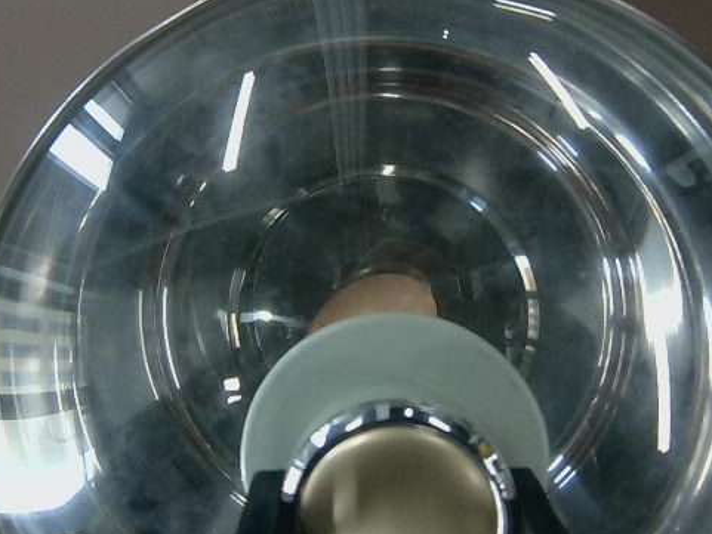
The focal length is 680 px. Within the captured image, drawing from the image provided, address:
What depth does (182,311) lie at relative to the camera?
10.95 inches

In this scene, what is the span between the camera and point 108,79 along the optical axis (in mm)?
192

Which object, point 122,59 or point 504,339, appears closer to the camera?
point 122,59

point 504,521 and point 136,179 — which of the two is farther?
point 136,179

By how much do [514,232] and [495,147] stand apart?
0.039 meters

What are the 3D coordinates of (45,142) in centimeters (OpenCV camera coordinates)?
(-8.7, -3.5, 18.9)

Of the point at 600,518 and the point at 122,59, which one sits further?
the point at 600,518

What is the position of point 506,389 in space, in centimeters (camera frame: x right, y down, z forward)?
(3.6, 2.9, 16.4)

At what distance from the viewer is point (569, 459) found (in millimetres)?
276

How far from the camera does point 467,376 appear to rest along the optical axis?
0.534ft

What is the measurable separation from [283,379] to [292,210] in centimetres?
13.2

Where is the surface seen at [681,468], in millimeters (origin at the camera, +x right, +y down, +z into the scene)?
(101, 62, 215)

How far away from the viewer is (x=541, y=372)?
28.6 centimetres

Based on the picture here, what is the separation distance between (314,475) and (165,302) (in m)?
0.150

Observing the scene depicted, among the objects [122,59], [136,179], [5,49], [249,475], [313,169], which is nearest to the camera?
[249,475]

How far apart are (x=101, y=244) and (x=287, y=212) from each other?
81mm

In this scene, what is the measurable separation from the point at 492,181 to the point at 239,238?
0.106 meters

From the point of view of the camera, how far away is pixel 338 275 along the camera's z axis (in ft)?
0.961

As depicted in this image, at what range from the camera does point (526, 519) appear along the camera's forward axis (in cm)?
13.5

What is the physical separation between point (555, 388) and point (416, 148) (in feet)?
0.372

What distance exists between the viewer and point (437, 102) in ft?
0.821

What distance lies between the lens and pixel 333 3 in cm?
20.2

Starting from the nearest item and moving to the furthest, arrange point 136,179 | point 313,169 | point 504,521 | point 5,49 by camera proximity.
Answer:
point 504,521
point 136,179
point 313,169
point 5,49
